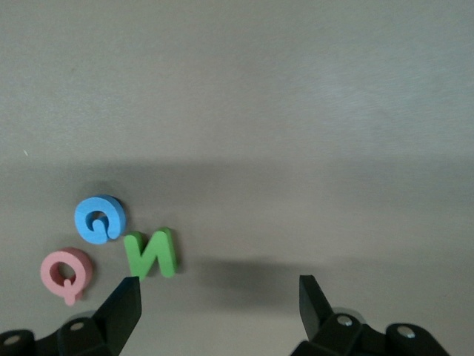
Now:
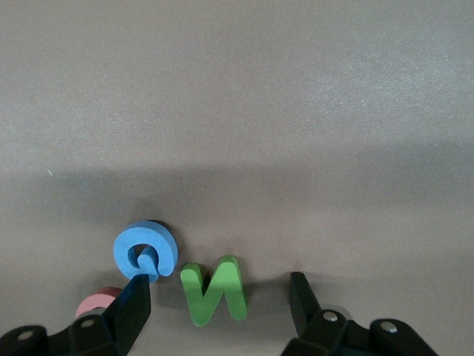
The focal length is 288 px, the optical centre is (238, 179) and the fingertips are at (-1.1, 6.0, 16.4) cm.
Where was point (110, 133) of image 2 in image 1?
[75, 124]
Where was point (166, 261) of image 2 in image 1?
[114, 226]
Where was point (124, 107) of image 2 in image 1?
[87, 105]
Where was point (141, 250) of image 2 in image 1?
[96, 216]
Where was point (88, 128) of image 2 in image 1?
[57, 119]
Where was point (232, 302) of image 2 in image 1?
[163, 263]
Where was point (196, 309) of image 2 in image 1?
[135, 266]
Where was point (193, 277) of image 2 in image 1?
[134, 242]
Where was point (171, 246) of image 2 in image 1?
[119, 215]
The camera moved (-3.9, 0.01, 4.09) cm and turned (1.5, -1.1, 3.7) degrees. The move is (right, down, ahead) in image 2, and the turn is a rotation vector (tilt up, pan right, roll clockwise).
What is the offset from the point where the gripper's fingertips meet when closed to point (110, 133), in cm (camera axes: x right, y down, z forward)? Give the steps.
In image 1: (75, 124)
Lens distortion: small
Without the rotation = (75, 124) rotated by (-1.5, 1.1, -3.7) degrees = (80, 143)
Parallax in x = 80 − 110 = -30 px
Pixels from centre = 80 − 238 = -158 px
Depth = (focal length × move right − pixels from centre × move ahead) / parallax = (288 × (-3.9) − (-158) × 4.09) / (-30) = (-1123.2 − (-646.22)) / (-30) = -476.98 / (-30) = 15.9 cm
Right of the camera = (x − centre x) × depth / focal length = (110 − 238) × 15.9 / 288 = -7.1 cm
Down from the camera = (y − centre y) × depth / focal length = (133 − 179) × 15.9 / 288 = -2.5 cm
Offset = (right, down, depth) − fingertips = (-7.1, -2.5, 15.9) − (-1.1, 6.0, 16.4) = (-6.0, -8.5, -0.5) cm
Between the fingers? no
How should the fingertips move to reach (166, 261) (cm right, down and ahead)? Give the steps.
In image 1: (114, 226)
Lens distortion: small
Without the rotation = (114, 226) rotated by (-1.5, 1.1, -3.7) degrees = (123, 241)
Parallax in x = 123 − 166 = -43 px
Pixels from centre = 123 − 238 = -115 px
Depth = (focal length × move right − pixels from centre × move ahead) / parallax = (288 × (-3.9) − (-115) × 4.09) / (-43) = (-1123.2 − (-470.35)) / (-43) = -652.85 / (-43) = 15.2 cm
Right of the camera = (x − centre x) × depth / focal length = (166 − 238) × 15.2 / 288 = -3.8 cm
Down from the camera = (y − centre y) × depth / focal length = (261 − 179) × 15.2 / 288 = 4.3 cm
Offset = (right, down, depth) − fingertips = (-3.8, 4.3, 15.2) − (-1.1, 6.0, 16.4) = (-2.7, -1.7, -1.2) cm
Between the fingers? no
